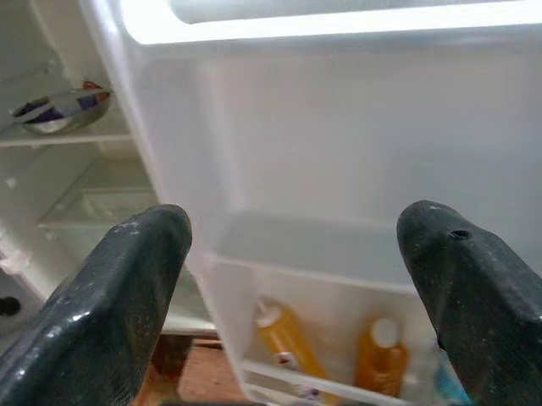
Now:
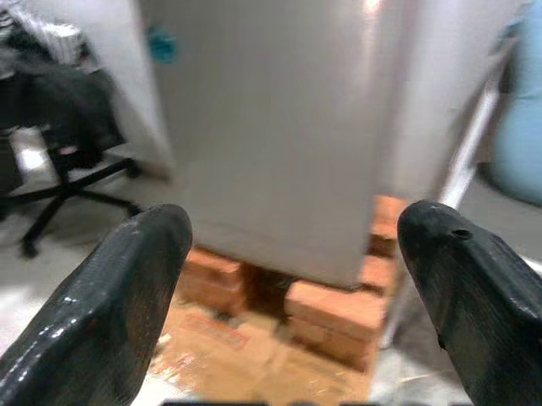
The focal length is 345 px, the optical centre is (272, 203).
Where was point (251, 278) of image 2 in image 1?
hidden
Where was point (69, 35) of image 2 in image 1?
out of view
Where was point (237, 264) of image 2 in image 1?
hidden
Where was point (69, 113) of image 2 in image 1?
out of view
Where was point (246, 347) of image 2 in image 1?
out of view
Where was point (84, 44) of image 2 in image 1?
out of view
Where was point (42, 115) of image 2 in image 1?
out of view
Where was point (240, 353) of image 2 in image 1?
out of view
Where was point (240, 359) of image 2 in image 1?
out of view
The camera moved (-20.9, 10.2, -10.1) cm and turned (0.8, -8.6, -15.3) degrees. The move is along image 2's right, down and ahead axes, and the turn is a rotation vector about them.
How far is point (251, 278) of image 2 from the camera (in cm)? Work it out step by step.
Same point in image 1: hidden, so can't triangulate
Depth by eye: about 94.4 cm
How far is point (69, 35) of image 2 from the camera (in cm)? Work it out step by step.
Same point in image 1: out of view, so can't triangulate
Depth by eye: about 114.5 cm
